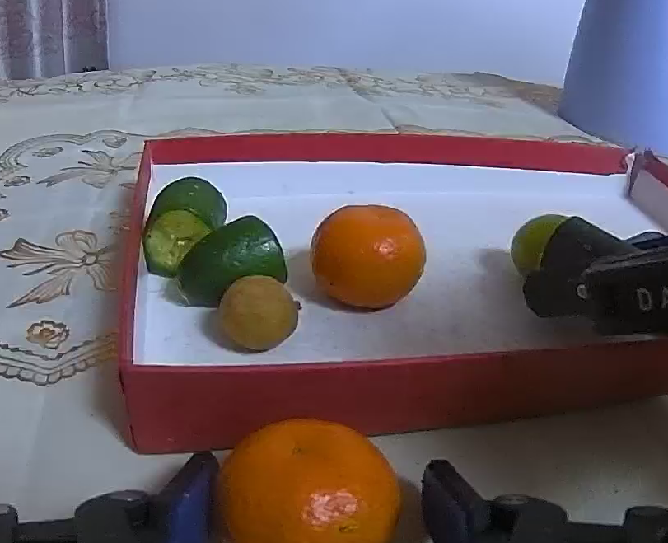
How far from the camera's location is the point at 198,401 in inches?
6.31

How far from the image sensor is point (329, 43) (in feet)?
3.829

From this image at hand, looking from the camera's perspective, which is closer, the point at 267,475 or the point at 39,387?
the point at 267,475

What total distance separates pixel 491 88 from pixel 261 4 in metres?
0.683

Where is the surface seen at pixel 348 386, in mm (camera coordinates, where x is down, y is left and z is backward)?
(32, -4, -167)

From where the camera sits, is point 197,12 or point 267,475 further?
point 197,12

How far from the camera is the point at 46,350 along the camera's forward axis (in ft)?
0.674

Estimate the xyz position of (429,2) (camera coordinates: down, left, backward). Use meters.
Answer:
(-0.517, -0.182, -1.090)

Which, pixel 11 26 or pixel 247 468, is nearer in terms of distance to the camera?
pixel 247 468

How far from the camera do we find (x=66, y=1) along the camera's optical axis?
3.761 feet

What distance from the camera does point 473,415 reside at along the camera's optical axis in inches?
7.31

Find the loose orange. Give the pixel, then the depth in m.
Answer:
(310, 506), 0.117 m

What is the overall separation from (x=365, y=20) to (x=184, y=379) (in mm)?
1109

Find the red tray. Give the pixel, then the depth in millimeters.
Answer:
(425, 390), 174 millimeters

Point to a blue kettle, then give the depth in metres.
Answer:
[664,40], 0.484 metres

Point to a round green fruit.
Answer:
[536,242]

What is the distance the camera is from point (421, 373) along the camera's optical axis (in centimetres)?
16.9

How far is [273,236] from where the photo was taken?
0.768 feet

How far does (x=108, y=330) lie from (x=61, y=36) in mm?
1192

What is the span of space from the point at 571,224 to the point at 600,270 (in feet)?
0.263

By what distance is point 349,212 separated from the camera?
23.8cm

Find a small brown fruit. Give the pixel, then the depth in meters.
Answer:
(258, 316), 0.204 meters
